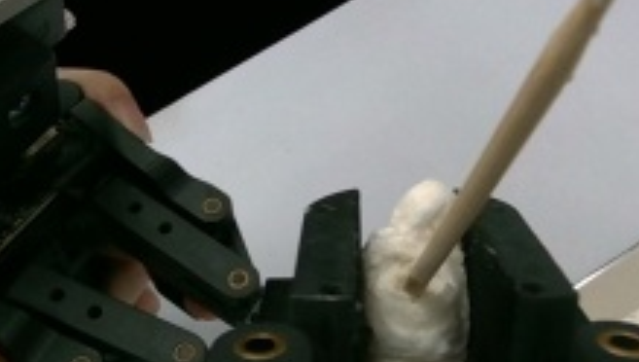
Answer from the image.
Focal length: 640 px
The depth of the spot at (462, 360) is 87 millimeters.
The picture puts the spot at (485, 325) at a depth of 80 millimeters.
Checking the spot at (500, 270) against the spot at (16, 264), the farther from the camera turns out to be the spot at (16, 264).
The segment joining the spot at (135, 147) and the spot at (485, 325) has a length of 114 millimeters.
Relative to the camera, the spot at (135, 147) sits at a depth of 167 millimeters.
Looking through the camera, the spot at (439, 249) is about 79 millimeters away.
